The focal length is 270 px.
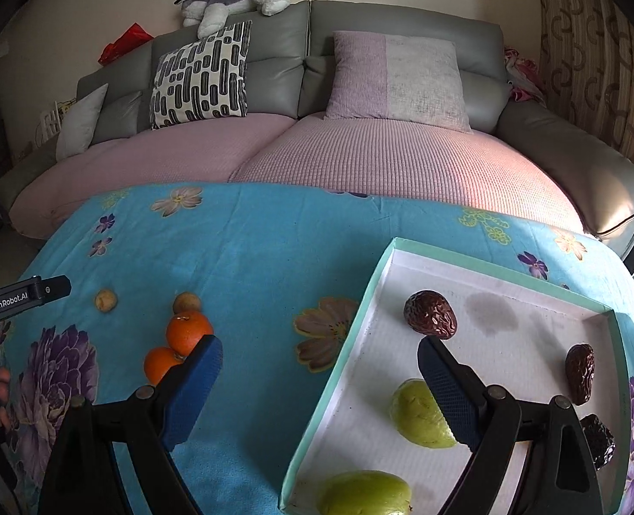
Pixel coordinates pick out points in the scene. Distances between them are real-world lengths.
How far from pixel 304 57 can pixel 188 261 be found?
36.11 inches

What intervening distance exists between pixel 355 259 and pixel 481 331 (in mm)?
139

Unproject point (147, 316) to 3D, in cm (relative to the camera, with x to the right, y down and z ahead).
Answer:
(-16.3, 5.5, 21.2)

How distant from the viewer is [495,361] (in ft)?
0.545

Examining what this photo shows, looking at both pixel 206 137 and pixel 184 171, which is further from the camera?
pixel 206 137

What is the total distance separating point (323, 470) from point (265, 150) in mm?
545

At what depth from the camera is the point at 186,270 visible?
25.4cm

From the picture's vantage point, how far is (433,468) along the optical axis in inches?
4.57

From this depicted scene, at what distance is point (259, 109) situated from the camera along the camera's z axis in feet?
2.653

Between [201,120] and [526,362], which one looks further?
[201,120]

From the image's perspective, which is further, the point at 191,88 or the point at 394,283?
the point at 191,88

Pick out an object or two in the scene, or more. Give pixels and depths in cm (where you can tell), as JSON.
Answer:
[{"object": "curtain", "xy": [600, 69]}, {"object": "shallow white tray", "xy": [350, 340], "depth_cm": 16.6}, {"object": "grey sofa", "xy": [277, 51], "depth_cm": 76.4}]

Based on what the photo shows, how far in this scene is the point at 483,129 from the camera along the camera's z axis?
0.696 m

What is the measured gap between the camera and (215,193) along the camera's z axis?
0.361 m

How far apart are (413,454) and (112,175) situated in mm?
786

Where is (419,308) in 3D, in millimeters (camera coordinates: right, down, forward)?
(74, 36, 177)

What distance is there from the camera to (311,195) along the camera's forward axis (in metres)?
0.341

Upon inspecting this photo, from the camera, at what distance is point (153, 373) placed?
0.145 metres
